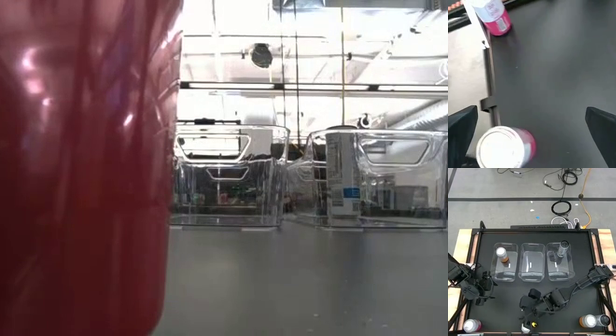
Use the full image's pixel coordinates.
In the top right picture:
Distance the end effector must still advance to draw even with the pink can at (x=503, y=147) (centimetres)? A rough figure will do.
The pink can at (x=503, y=147): 5 centimetres.
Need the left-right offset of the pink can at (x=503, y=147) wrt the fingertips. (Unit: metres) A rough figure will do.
Just about 0.03 metres to the left.
